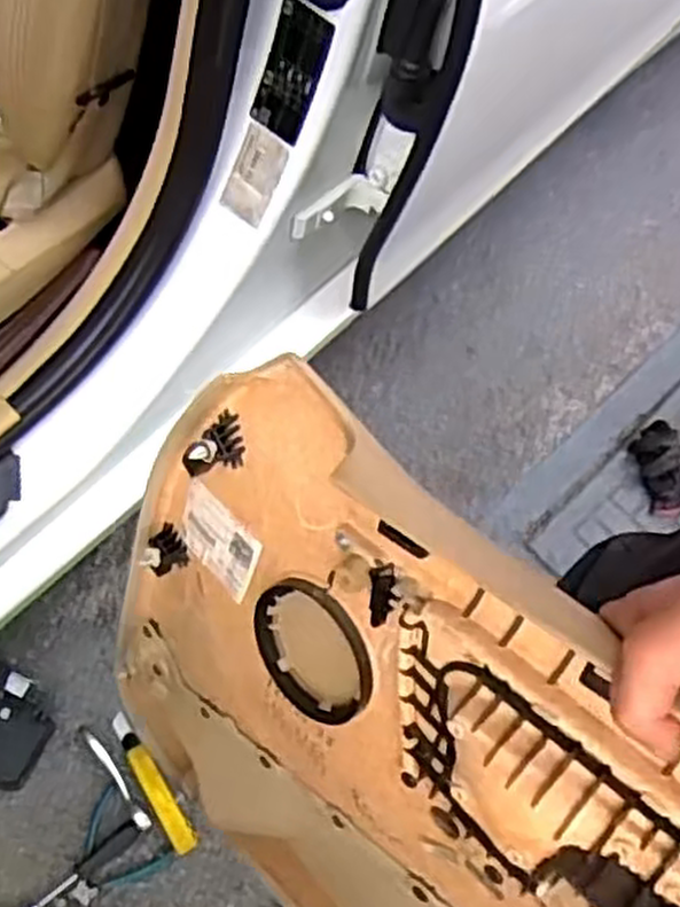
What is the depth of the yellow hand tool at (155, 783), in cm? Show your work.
Opposite edges: (115, 716), (189, 852)
Actual span parallel to the image plane: about 19.0 cm
Span in the image = sqrt((189 - 115)^2 + (852 - 716)^2) = 155 px
Focal length: about 920 px
Depth = focal length * actual span / span in the image = 920 * 19.0 / 155 = 112.8 cm
